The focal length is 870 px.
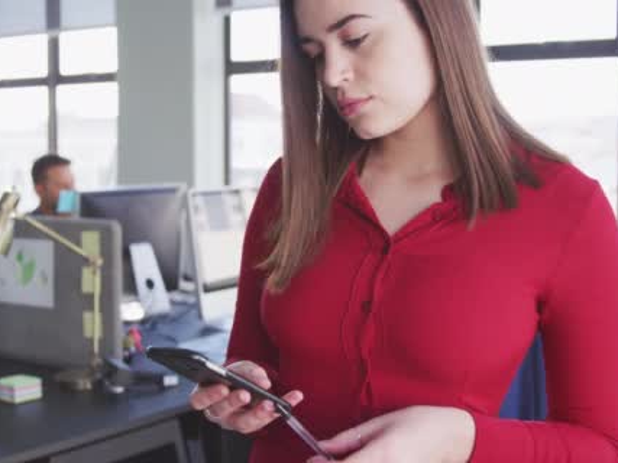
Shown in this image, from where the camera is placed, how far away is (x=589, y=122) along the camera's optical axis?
404 cm

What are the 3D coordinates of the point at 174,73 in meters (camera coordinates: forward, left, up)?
(5.02, 0.78, 0.92)

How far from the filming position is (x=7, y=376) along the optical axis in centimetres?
236

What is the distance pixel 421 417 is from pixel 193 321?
247 cm

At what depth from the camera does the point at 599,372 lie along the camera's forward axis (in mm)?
920

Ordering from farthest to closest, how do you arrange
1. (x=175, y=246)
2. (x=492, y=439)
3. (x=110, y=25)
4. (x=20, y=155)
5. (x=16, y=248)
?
1. (x=20, y=155)
2. (x=110, y=25)
3. (x=175, y=246)
4. (x=16, y=248)
5. (x=492, y=439)

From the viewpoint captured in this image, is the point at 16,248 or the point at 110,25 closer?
the point at 16,248

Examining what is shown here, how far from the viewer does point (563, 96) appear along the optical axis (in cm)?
408

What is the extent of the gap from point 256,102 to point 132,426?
3.43 m

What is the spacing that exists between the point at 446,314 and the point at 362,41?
0.33m

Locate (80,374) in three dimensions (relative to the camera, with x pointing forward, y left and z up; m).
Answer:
(2.34, 0.62, -0.39)

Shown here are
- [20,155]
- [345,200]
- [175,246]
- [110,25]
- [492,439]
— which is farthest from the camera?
[20,155]

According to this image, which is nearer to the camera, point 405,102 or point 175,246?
point 405,102

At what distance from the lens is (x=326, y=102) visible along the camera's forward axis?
45.0 inches

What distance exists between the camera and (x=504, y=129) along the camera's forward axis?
3.43ft

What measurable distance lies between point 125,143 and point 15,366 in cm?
290

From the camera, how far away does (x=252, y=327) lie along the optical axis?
1.15m

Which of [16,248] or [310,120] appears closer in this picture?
[310,120]

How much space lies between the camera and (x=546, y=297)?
952mm

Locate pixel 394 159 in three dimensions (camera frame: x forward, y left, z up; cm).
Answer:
(110, -11, 9)

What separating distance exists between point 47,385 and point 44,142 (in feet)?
14.3

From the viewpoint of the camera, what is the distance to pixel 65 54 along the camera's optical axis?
6032mm

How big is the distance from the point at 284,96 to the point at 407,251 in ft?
0.95
